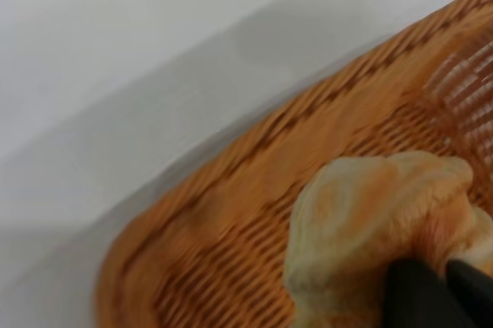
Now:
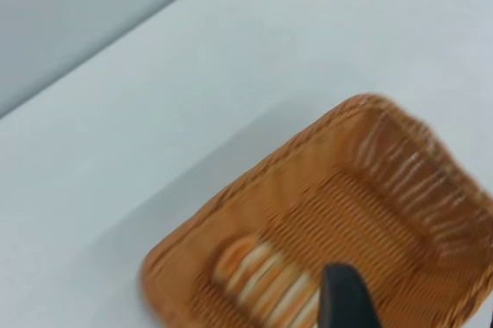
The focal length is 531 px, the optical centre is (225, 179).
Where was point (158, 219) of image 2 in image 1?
[119, 145]
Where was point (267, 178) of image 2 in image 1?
[346, 101]
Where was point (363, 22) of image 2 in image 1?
out of view
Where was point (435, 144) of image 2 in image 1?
out of view
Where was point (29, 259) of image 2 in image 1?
out of view
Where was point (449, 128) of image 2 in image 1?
out of view
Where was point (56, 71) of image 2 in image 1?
out of view
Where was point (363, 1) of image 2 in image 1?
out of view
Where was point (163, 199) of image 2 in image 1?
[129, 108]
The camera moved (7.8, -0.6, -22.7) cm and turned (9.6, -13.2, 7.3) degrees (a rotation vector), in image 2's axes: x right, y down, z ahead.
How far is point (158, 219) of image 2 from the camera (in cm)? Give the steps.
Same point in image 1: (119, 145)
Lens distortion: small
With the camera's turn undone = (119, 145) rotated by (-9.6, 13.2, -7.3) degrees = (245, 240)
Disparity in x = 245 - 158 = 87 px
Pixels from centre = 245 - 225 = 20 px
Depth = (focal length · move right - pixels from centre · move ahead) / disparity = (531 · 7.8 - 20 · (-22.7)) / 87 = (4141.8 - (-454)) / 87 = 4595.8 / 87 = 52.8 cm
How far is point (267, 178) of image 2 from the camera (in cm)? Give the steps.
Same point in image 1: (346, 101)
Lens distortion: small
With the camera's turn undone = (346, 101) rotated by (-9.6, 13.2, -7.3) degrees = (475, 164)
Disparity in x = 475 - 267 = 208 px
Pixels from centre = 475 - 225 = 250 px
Depth = (focal length · move right - pixels from centre · move ahead) / disparity = (531 · 7.8 - 250 · (-22.7)) / 208 = (4141.8 - (-5675)) / 208 = 9816.8 / 208 = 47.2 cm
